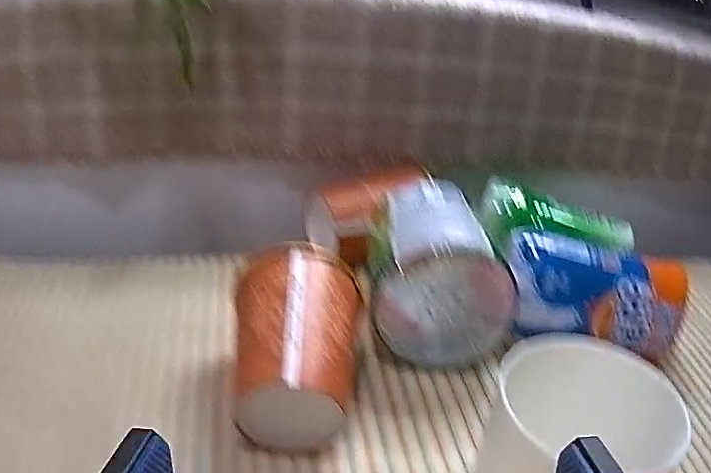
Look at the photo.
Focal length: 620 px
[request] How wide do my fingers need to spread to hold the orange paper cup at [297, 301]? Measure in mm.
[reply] 56 mm wide.
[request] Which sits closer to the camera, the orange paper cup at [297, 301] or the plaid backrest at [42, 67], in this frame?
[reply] The orange paper cup, I think.
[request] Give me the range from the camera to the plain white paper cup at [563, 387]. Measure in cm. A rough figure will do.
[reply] Around 23 cm.
